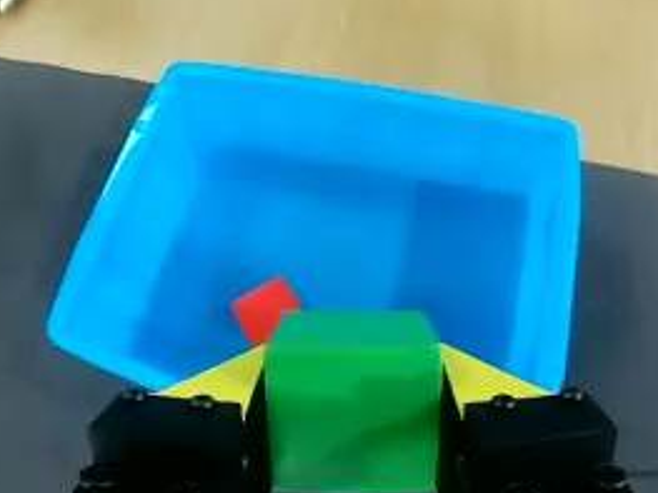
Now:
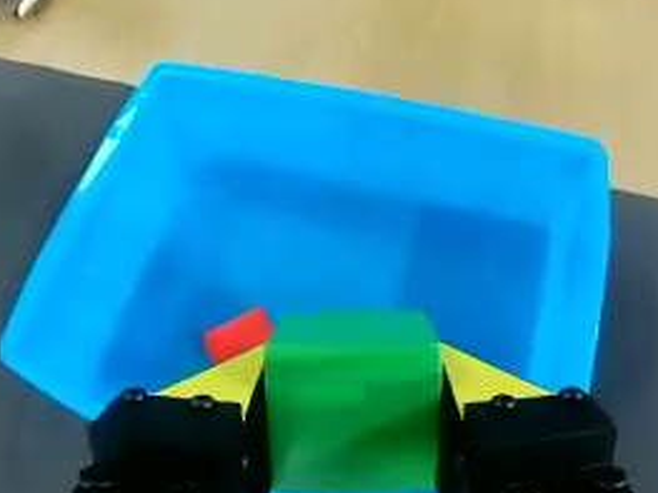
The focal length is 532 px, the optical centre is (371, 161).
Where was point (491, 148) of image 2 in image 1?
[475, 133]
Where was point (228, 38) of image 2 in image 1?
[209, 24]
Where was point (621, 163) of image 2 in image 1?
[594, 139]
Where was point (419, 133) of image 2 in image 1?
[412, 122]
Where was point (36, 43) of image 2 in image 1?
[18, 37]
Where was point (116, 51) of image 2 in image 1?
[97, 42]
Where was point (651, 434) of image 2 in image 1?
[626, 381]
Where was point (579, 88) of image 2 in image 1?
[554, 63]
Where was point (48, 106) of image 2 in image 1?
[57, 105]
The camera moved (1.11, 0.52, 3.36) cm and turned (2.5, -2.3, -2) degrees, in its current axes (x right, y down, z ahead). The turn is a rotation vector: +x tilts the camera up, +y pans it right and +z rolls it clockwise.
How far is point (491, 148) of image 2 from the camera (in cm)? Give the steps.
In image 1: (475, 133)
Lens distortion: small
With the camera's turn undone = (475, 133) rotated by (-2.5, 2.3, 2) degrees = (498, 160)
Disparity in y = 160 − 148 = 12 px
Pixels from centre = 160 − 161 = -1 px
Depth = (focal length × move down − pixels from centre × move ahead) ÷ disparity = (532 × 0.52 − (-1) × 3.36) ÷ 12 = (276.64 − (-3.36)) ÷ 12 = 280 ÷ 12 = 23.3 cm
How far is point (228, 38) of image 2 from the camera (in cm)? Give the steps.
In image 1: (209, 24)
Lens distortion: too large to triangulate
Estimated depth ≈ 144.0 cm
